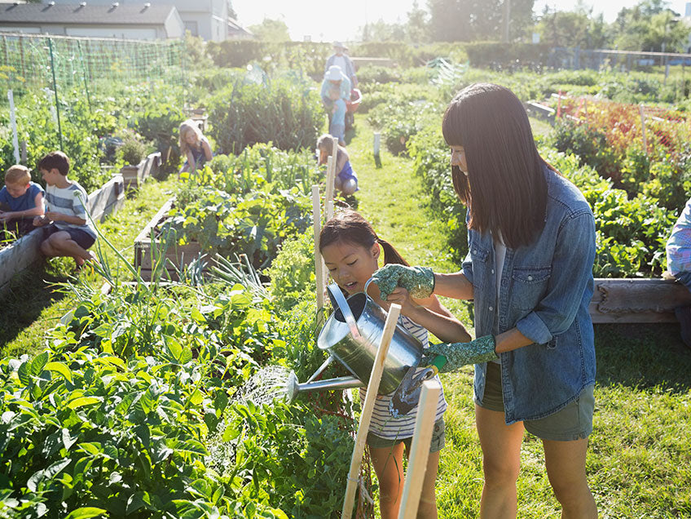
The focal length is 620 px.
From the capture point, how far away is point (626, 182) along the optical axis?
7501 millimetres

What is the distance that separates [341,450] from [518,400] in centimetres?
61

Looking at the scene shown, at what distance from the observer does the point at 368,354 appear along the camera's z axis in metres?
1.84

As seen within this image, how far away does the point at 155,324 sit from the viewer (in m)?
2.90

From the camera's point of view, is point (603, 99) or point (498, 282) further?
point (603, 99)

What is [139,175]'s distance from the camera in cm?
821

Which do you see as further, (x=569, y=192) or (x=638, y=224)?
(x=638, y=224)

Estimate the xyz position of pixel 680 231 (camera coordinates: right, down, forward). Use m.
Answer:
(2.26, -0.19, 4.13)

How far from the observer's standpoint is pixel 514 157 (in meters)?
1.78

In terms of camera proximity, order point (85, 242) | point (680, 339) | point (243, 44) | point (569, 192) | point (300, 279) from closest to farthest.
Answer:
point (569, 192), point (300, 279), point (680, 339), point (85, 242), point (243, 44)

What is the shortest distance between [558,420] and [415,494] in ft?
3.38

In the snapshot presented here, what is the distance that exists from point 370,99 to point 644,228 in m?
13.0

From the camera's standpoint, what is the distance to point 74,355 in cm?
201

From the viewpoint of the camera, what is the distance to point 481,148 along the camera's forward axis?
1786mm

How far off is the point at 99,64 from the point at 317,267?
48.4ft

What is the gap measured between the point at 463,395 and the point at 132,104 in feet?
31.2

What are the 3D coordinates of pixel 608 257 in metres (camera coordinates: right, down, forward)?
(2.01, -0.02, 4.68)

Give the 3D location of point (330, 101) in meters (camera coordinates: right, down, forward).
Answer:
(-0.25, -2.62, 10.28)

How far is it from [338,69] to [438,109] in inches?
137

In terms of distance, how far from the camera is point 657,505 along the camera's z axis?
2871 millimetres

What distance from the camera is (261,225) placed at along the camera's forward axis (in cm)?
489

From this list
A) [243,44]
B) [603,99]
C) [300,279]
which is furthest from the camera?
[243,44]
